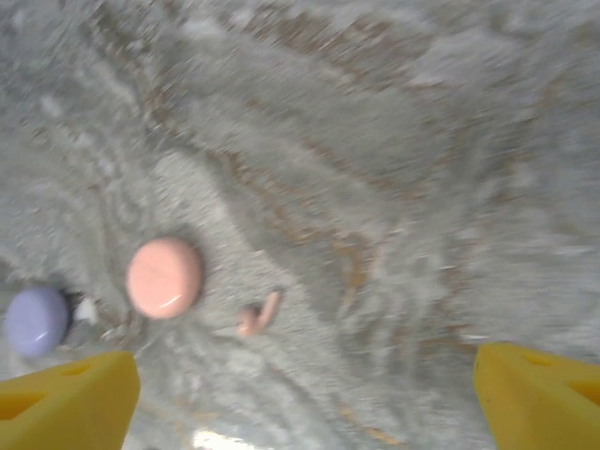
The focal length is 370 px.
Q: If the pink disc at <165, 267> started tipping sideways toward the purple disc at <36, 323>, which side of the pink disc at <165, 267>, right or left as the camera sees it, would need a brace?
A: Left
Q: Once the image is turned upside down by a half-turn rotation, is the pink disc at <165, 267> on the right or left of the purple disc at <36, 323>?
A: Left
